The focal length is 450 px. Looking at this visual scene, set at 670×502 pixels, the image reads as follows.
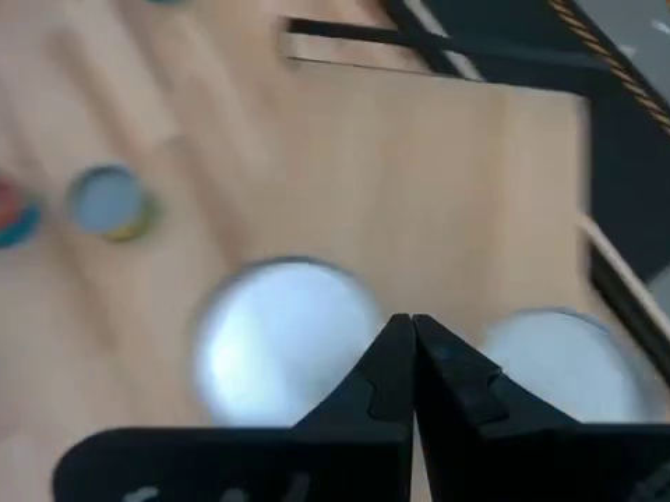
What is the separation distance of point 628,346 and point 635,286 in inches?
2.14

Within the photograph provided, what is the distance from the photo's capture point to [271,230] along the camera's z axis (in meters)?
0.28

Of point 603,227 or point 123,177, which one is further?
point 603,227

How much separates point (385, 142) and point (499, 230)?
9.0 centimetres

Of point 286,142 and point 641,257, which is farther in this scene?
point 641,257

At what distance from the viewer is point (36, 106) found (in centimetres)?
48.6

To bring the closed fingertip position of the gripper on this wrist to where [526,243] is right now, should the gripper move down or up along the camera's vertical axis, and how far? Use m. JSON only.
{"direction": "up", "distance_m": 0.024}

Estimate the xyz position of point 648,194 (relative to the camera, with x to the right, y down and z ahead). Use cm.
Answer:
(91.7, -16.6, 125.1)

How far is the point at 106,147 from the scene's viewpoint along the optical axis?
46.8cm

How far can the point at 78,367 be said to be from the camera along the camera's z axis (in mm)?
405

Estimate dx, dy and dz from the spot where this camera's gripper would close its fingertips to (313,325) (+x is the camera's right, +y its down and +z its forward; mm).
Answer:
(-27, 8, 59)

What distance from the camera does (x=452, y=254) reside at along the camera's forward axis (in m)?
0.27

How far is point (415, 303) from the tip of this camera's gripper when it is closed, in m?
0.15

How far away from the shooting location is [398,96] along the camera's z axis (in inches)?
11.80

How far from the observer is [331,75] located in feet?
1.01

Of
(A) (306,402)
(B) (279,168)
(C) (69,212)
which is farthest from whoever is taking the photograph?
(C) (69,212)

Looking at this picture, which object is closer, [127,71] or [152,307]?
[152,307]

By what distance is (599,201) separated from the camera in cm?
125.1

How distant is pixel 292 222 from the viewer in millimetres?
277

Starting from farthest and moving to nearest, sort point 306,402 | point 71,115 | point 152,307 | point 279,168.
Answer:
point 71,115 > point 152,307 > point 279,168 > point 306,402

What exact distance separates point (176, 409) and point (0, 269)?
0.689 feet

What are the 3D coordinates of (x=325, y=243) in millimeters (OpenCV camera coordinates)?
(-5, -5, 272)

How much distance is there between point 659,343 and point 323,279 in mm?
353

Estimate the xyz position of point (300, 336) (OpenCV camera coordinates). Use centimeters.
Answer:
(-1.2, 3.1, 16.5)

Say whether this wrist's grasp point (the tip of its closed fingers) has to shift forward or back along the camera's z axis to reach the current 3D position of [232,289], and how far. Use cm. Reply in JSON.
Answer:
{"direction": "forward", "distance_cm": 6.2}

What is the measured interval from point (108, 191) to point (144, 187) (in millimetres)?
36

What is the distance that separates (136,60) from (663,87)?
1.57 meters
